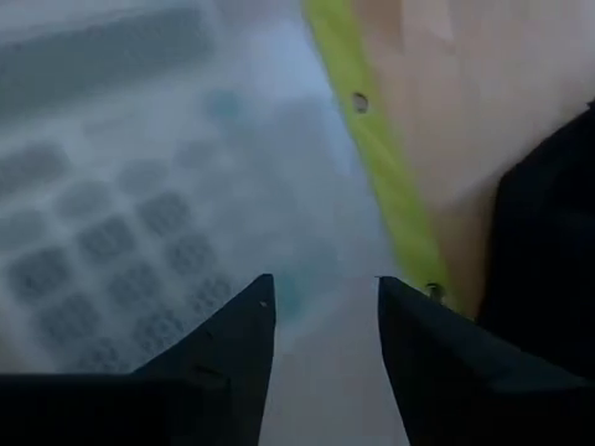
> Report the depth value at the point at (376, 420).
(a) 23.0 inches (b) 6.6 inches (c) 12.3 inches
(b) 6.6 inches
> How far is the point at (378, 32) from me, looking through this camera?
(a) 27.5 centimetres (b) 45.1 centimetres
(a) 27.5 centimetres
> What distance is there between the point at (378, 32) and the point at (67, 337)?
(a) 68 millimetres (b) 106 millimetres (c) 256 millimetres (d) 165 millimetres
(c) 256 millimetres
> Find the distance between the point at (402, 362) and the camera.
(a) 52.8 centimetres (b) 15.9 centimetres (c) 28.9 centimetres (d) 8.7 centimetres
(d) 8.7 centimetres
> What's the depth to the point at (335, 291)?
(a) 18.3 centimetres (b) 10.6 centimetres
(a) 18.3 centimetres
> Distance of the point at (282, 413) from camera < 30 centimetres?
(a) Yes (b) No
(a) Yes
